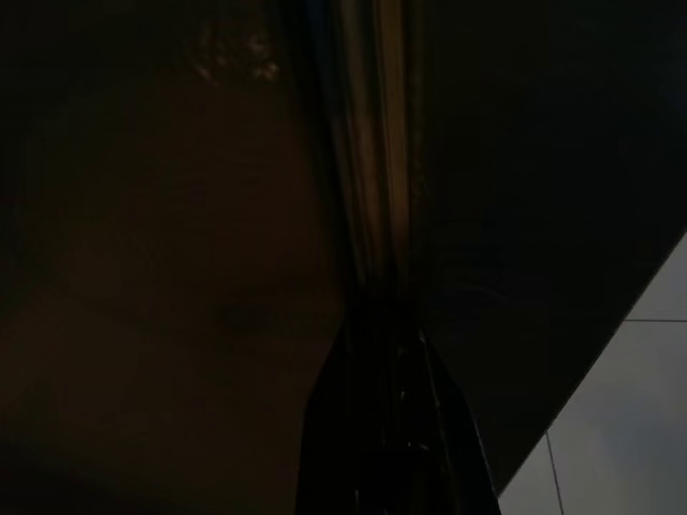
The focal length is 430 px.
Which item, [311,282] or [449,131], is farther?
[311,282]

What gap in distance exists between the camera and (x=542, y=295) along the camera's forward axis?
0.09 metres

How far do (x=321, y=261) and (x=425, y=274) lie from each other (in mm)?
22

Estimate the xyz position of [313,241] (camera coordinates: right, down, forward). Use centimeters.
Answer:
(-0.6, -0.3, 8.7)

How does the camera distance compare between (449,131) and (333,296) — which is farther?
(333,296)

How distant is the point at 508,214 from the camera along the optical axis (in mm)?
82

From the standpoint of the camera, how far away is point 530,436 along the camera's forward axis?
0.398ft

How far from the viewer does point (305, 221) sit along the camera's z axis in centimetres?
8.4

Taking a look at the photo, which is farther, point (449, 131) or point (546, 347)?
point (546, 347)

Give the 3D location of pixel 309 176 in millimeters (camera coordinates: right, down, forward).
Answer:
(-6, -15, 77)

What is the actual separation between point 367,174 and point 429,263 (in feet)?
0.08

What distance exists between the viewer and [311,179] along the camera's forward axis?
7.8 cm

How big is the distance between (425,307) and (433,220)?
0.02m

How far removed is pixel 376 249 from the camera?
0.288 feet

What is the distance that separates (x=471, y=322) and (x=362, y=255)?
0.03 meters

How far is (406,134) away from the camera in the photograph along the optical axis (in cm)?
7.3

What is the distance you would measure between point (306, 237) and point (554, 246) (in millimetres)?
50

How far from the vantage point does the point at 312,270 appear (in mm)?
91

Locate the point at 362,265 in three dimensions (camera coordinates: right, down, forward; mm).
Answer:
(4, 1, 90)

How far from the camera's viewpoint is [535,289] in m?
0.09
